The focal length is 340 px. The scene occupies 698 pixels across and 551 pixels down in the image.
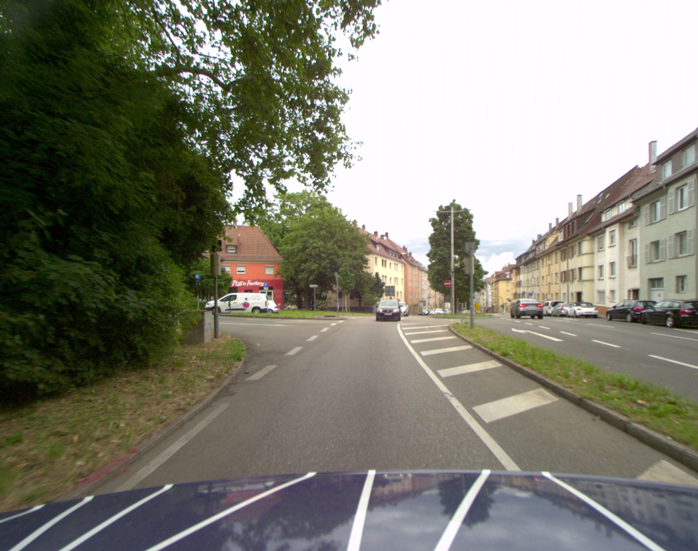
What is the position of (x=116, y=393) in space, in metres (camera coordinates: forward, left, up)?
(5.74, 3.80, -1.96)

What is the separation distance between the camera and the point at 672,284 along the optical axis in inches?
848

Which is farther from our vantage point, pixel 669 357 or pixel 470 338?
pixel 470 338

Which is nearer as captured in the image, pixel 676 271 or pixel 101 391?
pixel 101 391

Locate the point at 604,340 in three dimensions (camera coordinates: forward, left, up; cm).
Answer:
(1227, -992, -249)

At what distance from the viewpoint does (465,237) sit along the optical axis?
3298 cm

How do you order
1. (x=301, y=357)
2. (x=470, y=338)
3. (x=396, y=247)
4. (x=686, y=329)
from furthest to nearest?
(x=396, y=247), (x=686, y=329), (x=470, y=338), (x=301, y=357)

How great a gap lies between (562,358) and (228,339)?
11700 millimetres

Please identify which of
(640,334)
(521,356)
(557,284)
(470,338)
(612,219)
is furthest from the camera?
(557,284)

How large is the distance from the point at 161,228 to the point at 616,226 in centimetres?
3675

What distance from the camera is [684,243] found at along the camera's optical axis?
21.1 meters

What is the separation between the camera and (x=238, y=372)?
7.79 metres

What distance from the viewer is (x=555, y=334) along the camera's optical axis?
14527 mm

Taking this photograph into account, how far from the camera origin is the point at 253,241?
47034 millimetres

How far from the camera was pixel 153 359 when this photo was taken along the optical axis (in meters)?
7.22

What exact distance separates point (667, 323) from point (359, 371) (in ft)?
58.1

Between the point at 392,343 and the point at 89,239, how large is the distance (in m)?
9.27

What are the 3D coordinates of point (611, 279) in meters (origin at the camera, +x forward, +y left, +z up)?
(30.92, -25.31, -0.39)

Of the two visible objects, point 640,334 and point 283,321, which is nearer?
point 640,334

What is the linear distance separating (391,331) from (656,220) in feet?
78.7

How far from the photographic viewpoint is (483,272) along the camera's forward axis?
40459 millimetres

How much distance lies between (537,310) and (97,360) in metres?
25.9

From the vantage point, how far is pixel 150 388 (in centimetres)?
606
